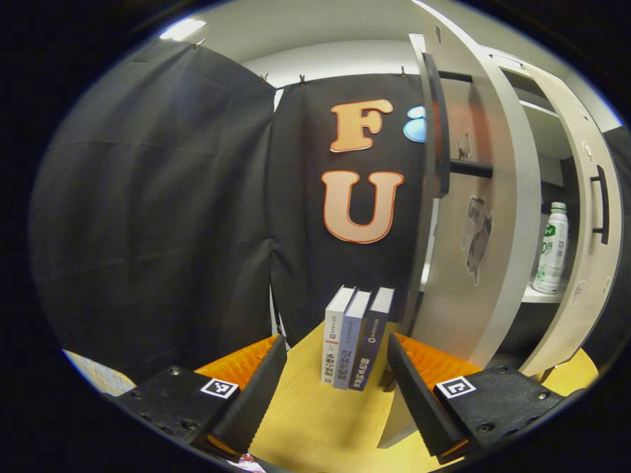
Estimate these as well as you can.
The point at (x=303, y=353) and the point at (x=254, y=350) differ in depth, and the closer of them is the point at (x=254, y=350).
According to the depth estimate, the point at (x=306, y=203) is 36.2 in from the camera.
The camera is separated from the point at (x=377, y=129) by 29.7 in.
